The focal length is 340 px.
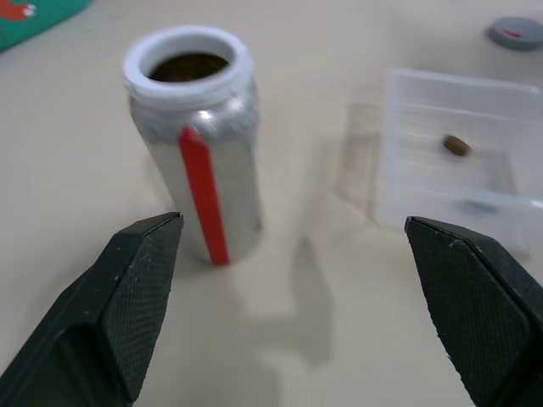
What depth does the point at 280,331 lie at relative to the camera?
0.16 metres

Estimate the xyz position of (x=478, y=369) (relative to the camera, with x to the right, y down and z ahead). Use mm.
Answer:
(42, 34, 67)

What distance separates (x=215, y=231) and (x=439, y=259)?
10.1 cm

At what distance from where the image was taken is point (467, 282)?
7.1 centimetres

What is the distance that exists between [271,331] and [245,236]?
1.93 inches

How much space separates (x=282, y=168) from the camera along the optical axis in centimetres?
23.1

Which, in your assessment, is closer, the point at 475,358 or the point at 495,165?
the point at 475,358

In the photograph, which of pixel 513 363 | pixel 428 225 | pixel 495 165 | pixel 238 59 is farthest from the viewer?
pixel 495 165

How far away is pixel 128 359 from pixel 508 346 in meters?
0.07

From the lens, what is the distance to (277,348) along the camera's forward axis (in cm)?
15.7

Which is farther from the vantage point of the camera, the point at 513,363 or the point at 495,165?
the point at 495,165

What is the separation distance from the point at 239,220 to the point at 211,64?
0.07 meters

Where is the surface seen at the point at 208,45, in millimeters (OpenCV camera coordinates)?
(-24, -61, 127)

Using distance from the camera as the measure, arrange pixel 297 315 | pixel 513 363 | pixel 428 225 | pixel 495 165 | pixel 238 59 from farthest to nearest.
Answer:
pixel 495 165, pixel 297 315, pixel 238 59, pixel 428 225, pixel 513 363

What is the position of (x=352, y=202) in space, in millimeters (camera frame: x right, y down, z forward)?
(50, -1, 208)

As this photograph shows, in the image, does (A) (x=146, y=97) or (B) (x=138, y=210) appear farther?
(B) (x=138, y=210)

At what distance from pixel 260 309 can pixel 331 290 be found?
0.04m

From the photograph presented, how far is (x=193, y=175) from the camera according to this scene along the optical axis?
129 mm

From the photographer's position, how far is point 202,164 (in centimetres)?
12.5

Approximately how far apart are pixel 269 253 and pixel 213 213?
5.5 centimetres

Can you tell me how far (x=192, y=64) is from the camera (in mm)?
130

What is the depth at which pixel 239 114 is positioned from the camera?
12.0cm

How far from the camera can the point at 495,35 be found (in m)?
0.32
